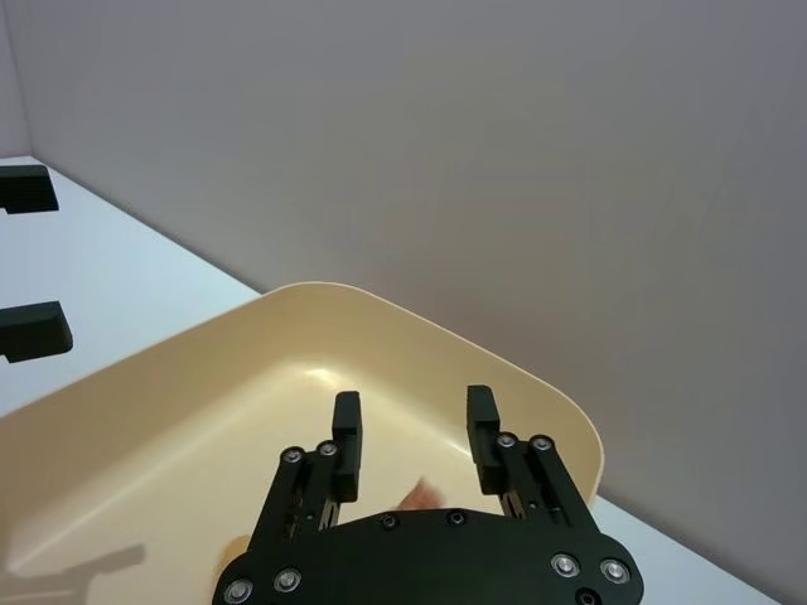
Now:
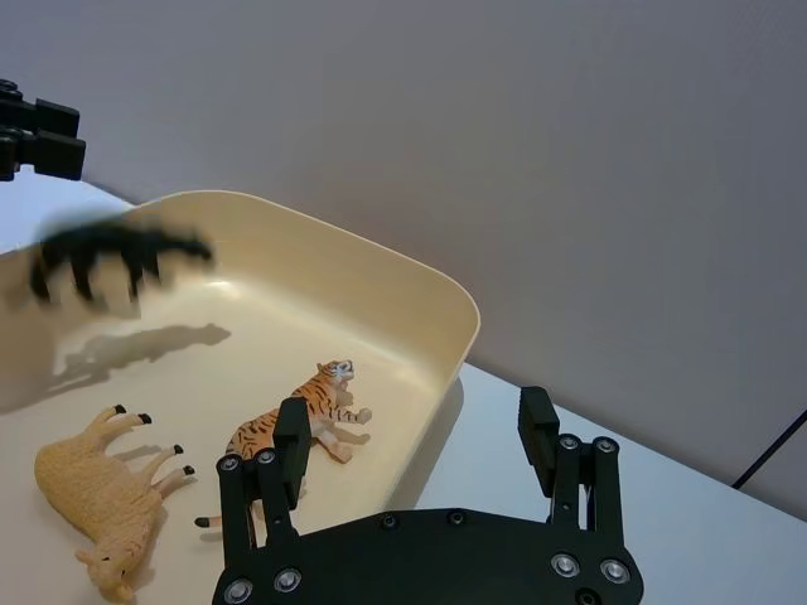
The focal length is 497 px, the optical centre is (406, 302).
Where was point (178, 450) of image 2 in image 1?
hidden
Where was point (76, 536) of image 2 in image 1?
out of view
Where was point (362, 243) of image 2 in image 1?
[469, 349]
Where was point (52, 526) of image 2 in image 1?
out of view
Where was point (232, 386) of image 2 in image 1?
hidden
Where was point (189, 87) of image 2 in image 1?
[304, 176]
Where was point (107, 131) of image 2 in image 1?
[219, 207]
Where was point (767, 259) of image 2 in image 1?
out of view
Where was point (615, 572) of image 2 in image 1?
on the gripper
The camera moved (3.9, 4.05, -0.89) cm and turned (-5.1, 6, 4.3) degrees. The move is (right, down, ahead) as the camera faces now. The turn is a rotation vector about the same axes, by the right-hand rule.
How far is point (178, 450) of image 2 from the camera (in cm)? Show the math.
Match in image 1: hidden, so can't triangulate
Depth by eye ≈ 27.9 cm
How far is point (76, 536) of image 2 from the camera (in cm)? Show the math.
Match in image 1: out of view, so can't triangulate
Depth by eye ≈ 24.0 cm
